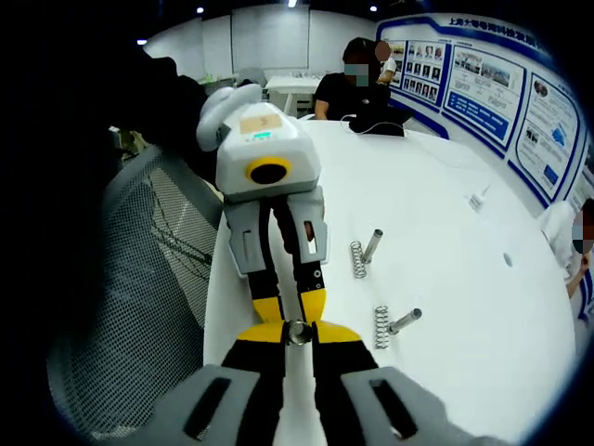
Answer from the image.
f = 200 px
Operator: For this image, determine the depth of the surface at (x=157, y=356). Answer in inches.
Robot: approx. 5 in
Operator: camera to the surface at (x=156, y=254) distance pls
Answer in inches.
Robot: approx. 8 in
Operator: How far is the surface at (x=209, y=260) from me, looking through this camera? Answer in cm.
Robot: approx. 28 cm
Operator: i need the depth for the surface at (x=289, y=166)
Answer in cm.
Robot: approx. 12 cm
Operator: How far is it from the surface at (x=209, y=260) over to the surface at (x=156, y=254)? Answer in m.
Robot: approx. 0.10 m
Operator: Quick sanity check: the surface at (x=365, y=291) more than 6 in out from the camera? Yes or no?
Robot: yes
